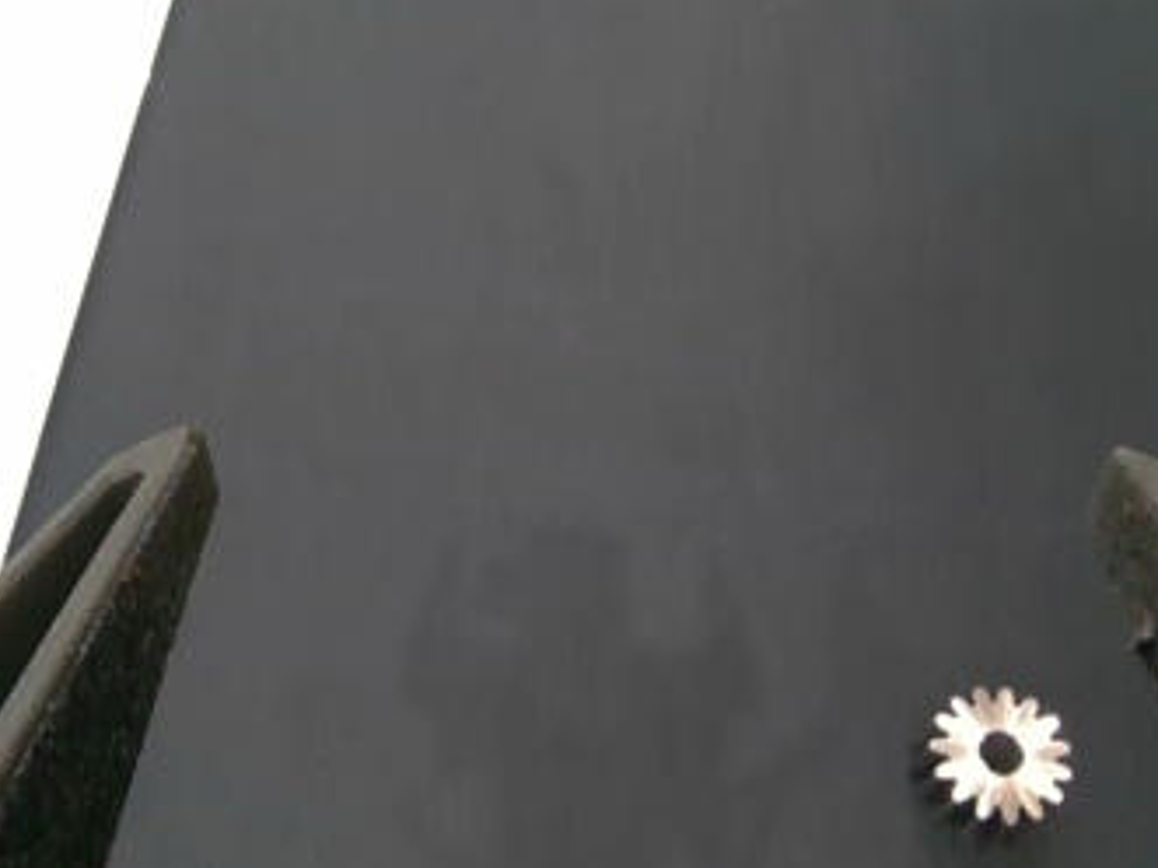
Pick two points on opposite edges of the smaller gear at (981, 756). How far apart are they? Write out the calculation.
Physical span ≈ 5.0 cm
Edges: (935, 756), (1065, 756)
Span in the image = 1065 - 935 = 130 px
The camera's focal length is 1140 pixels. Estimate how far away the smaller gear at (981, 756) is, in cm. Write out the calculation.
Distance from the camera = focal length × physical span / span in the image = 1140 × 5.0 / 130 = 43.8 cm
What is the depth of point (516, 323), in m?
0.531
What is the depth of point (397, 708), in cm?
44.6
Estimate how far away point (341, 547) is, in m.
0.478
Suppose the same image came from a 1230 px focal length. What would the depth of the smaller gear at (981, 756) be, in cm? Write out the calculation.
Distance from the camera = focal length × physical span / span in the image = 1230 × 5.0 / 130 = 47.3 cm
